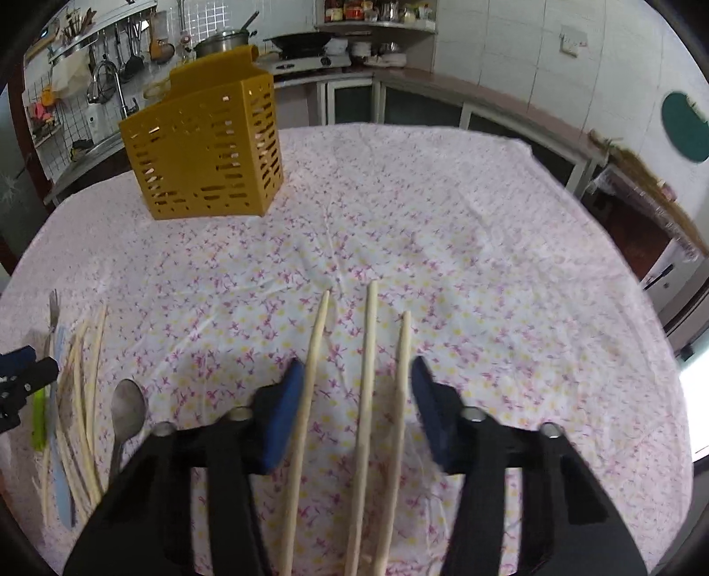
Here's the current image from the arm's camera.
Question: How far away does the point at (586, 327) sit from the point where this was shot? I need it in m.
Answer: 0.167 m

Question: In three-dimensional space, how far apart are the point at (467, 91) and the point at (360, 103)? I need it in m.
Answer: 0.552 m

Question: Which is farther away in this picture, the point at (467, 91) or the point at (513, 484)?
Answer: the point at (467, 91)

